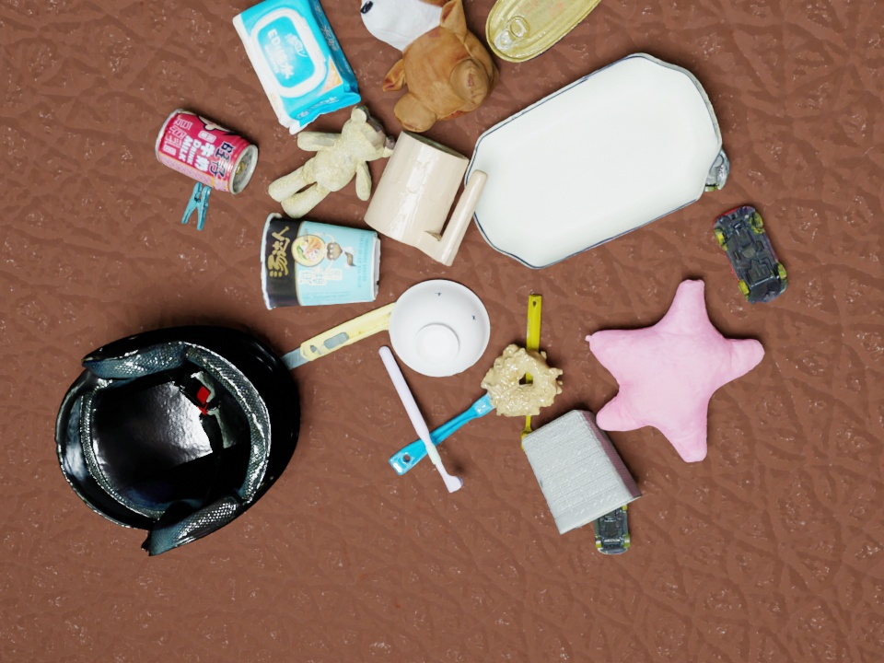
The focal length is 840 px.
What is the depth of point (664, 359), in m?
0.887
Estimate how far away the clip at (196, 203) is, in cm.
99.3
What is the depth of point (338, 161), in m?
0.901
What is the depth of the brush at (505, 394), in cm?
99.3
